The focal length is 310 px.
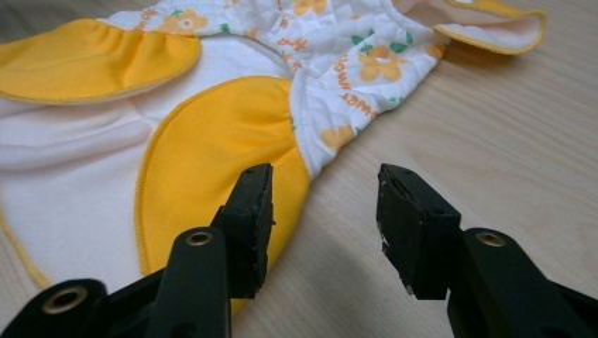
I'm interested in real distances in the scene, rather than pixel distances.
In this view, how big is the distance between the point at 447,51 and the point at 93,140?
218 millimetres

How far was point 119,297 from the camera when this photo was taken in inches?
2.19

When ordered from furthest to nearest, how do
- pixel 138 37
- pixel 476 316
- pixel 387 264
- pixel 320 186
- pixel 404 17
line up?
pixel 138 37 > pixel 404 17 > pixel 320 186 > pixel 387 264 > pixel 476 316

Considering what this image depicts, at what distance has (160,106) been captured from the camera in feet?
0.567

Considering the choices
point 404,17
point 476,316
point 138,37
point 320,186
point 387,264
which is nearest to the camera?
point 476,316

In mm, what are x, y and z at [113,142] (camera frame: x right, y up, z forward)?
(-95, 13, 156)

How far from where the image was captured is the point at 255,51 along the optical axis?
0.648 feet

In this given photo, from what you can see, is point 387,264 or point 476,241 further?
point 387,264

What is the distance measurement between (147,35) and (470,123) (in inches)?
8.03

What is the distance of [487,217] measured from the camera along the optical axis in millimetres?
136

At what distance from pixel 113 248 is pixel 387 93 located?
0.499ft

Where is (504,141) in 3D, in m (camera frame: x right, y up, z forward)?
(0.107, 0.014, 0.159)

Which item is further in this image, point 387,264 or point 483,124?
point 483,124

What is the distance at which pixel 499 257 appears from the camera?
2.37 inches

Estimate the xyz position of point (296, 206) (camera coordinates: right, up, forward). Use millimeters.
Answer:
(-1, -16, 130)

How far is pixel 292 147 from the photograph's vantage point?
145 millimetres

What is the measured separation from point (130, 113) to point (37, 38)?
0.098 metres

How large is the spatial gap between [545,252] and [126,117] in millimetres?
212

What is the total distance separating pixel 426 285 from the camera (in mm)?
70

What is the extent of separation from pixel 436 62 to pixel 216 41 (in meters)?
0.142

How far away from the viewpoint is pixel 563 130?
16.3 centimetres

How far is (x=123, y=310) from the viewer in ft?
0.186

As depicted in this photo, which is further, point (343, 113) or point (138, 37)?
point (138, 37)
